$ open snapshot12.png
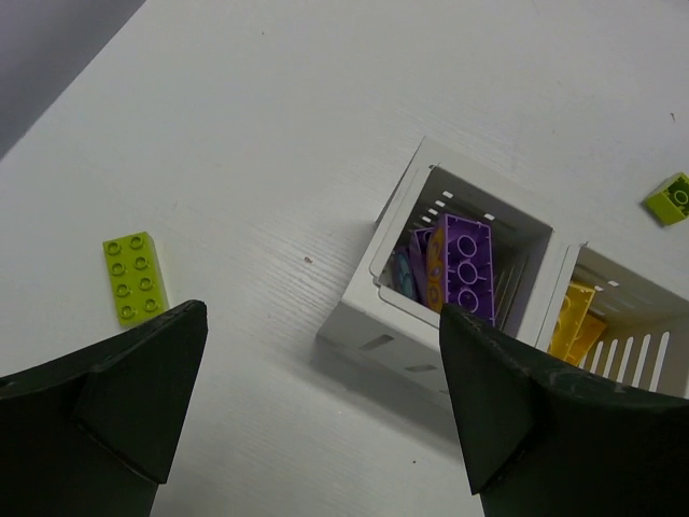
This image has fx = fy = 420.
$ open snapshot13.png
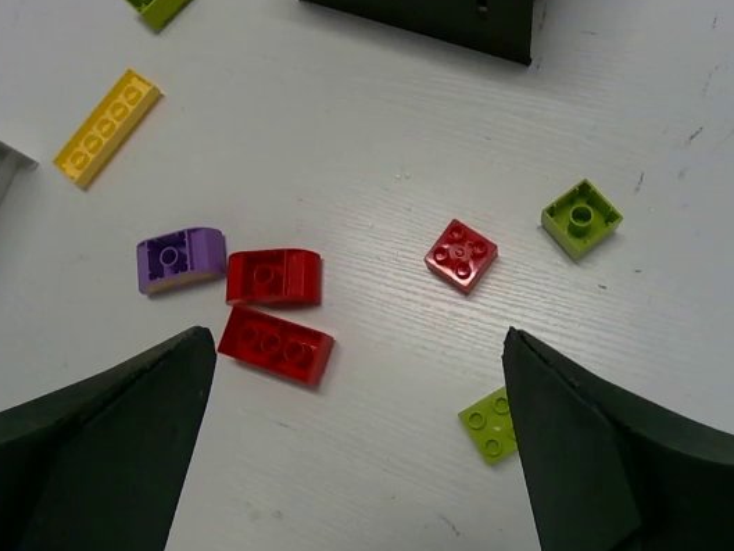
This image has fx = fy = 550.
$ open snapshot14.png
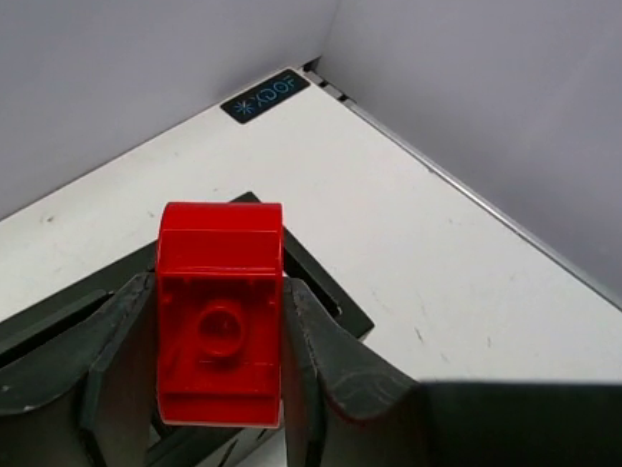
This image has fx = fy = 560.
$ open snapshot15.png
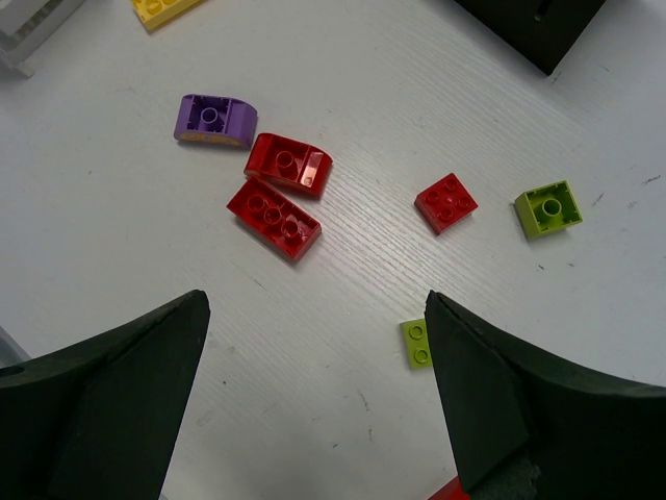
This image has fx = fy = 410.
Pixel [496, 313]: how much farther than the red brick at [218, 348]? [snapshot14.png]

Roughly 362 mm.

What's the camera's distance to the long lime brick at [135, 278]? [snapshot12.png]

That's 302 mm.

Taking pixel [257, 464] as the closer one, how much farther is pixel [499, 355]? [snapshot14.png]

Estimated 103 mm.

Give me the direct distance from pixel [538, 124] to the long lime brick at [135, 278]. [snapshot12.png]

Best guess: 385 mm.

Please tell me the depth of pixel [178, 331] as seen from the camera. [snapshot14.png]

Estimated at 135 mm.

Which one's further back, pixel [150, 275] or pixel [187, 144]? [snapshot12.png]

pixel [187, 144]

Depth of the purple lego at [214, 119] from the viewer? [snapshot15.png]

It's 313 mm away.

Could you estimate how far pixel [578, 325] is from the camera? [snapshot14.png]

It's roughly 513 mm from the lens.

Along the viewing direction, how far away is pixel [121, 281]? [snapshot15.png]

317 mm.

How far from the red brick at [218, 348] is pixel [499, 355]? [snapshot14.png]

385 mm

